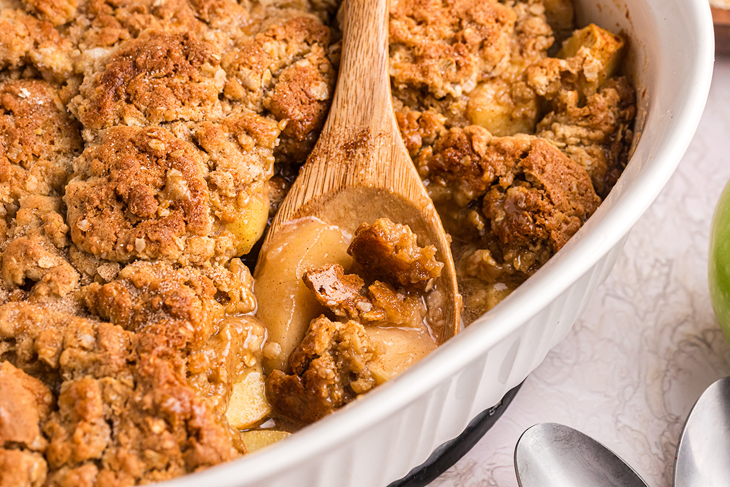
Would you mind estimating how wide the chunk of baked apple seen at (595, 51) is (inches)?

0.8 inches.

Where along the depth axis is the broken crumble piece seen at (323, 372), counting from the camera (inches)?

11.9 inches.

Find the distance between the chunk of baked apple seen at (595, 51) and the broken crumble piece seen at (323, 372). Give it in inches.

6.0 inches.

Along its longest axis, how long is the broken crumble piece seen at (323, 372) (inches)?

1.4 inches.

